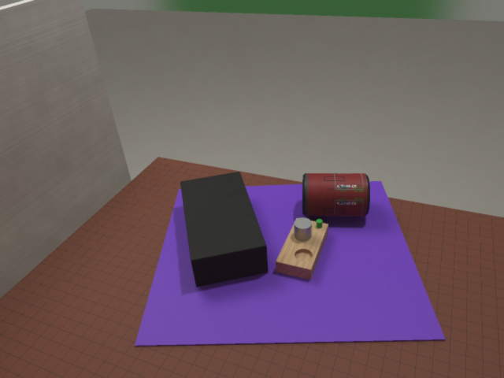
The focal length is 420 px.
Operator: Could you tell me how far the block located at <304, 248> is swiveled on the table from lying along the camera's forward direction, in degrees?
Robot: approx. 24 degrees
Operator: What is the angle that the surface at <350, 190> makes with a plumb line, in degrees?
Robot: approx. 46 degrees
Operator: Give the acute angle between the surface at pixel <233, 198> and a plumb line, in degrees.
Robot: approx. 90 degrees
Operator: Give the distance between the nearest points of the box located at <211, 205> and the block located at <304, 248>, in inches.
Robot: approx. 0.5 inches
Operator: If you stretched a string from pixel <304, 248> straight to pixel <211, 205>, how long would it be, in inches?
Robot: approx. 6.6 inches
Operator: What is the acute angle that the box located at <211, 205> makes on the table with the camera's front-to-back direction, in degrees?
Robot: approx. 10 degrees
